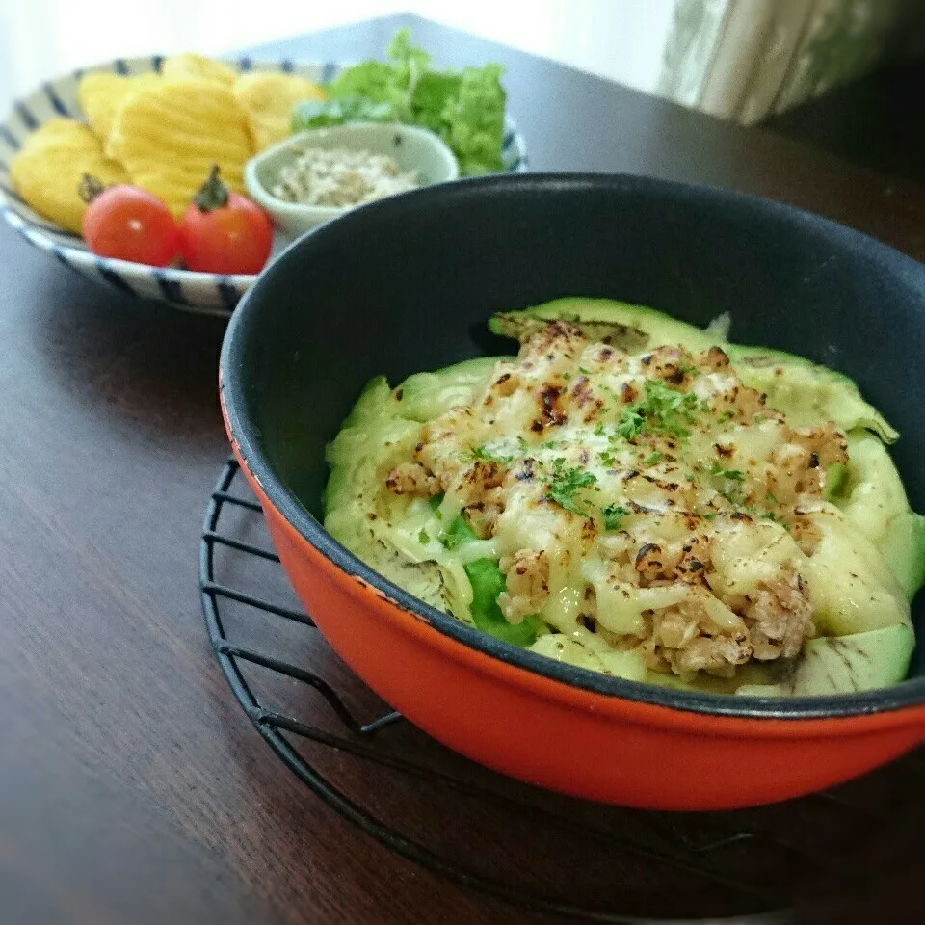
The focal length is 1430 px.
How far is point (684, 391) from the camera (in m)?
0.377
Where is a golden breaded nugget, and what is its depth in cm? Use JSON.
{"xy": [181, 139], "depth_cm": 50.8}
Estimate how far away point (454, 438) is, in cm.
36.7
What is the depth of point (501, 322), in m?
0.416
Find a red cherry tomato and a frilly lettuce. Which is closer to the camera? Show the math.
Red cherry tomato: pixel (224, 231), depth ≈ 46.9 cm
Frilly lettuce: pixel (419, 102), depth ≈ 56.0 cm
Compare the depths: 46.9 < 56.0
Answer: red cherry tomato
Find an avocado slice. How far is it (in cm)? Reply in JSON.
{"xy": [604, 324], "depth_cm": 41.2}
